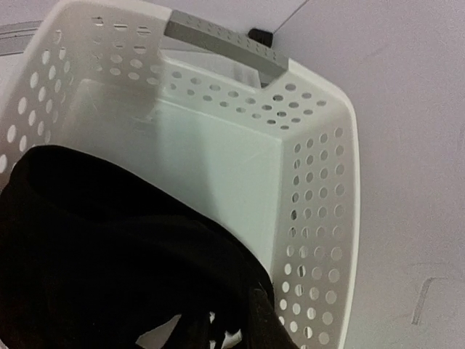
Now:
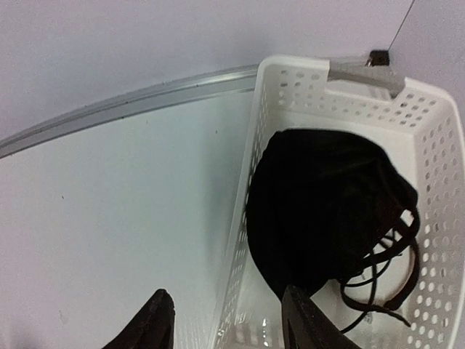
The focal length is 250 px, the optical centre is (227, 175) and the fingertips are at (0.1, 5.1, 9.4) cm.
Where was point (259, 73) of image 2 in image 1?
[49, 15]
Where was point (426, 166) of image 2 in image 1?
[295, 185]
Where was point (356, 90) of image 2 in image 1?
[209, 64]
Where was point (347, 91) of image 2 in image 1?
[195, 64]
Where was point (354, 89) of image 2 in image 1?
[207, 62]
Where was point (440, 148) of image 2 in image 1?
[320, 166]
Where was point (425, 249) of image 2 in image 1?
[283, 294]
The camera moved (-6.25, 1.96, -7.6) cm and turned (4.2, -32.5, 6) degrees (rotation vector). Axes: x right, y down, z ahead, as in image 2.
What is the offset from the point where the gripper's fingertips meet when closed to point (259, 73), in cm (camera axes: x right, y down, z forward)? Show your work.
Same point in image 1: (49, 15)
Lens distortion: too large to triangulate
Depth by eye ≈ 20.8 cm
Right of the camera ≈ 2.8 cm
Down from the camera ≈ -9.0 cm
From the fingertips = (right, down, depth) - fingertips = (2.8, -9.0, 20.8) - (0.1, 5.1, 9.4) = (2.7, -14.1, 11.4) cm
Between the fingers? no
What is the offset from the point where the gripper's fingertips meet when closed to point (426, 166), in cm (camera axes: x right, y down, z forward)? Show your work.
Same point in image 1: (295, 185)
Lens distortion: too large to triangulate
Depth by eye ≈ 21.8 cm
Right of the camera ≈ 22.2 cm
Down from the camera ≈ -0.9 cm
From the fingertips = (right, down, depth) - fingertips = (22.2, -0.9, 21.8) - (0.1, 5.1, 9.4) = (22.1, -6.0, 12.4) cm
Between the fingers? no
